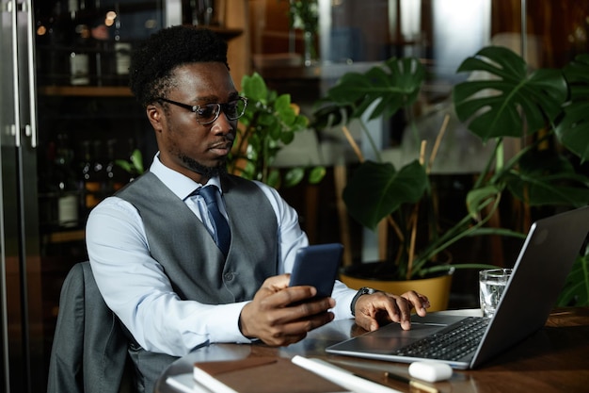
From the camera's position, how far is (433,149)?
3910 mm

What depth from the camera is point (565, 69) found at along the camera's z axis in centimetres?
304

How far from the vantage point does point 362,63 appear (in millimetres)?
3984

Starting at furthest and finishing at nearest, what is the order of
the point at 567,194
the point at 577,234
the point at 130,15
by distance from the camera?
the point at 130,15
the point at 567,194
the point at 577,234

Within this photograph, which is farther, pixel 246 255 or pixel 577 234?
pixel 246 255

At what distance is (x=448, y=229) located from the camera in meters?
4.03

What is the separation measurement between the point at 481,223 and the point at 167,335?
202 cm

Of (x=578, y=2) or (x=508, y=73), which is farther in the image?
(x=578, y=2)

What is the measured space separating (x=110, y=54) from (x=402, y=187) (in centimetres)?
133

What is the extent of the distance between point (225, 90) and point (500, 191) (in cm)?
166

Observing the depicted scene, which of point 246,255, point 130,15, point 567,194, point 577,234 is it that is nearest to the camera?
point 577,234

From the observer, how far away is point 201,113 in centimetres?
181

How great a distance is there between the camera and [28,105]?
3104mm

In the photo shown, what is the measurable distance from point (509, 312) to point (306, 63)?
9.40 feet

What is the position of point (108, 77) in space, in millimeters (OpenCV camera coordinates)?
(-756, -483, 3545)

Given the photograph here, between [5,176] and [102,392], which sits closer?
[102,392]

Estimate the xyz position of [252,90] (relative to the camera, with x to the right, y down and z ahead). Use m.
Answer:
(-0.16, -0.40, 3.24)

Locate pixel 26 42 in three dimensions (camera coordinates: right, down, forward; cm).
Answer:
(-95, -55, 310)

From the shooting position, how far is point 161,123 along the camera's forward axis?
74.0 inches

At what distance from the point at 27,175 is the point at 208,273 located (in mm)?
1591

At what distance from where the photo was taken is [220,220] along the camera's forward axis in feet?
6.23

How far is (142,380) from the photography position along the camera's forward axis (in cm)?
171

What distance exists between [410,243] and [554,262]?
6.60 ft
